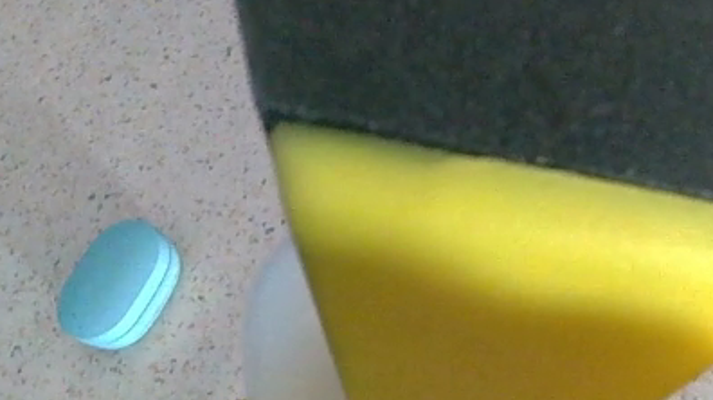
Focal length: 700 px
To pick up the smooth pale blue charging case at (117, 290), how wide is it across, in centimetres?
4.3 centimetres
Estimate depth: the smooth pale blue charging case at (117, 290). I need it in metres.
0.311 metres, roughly.
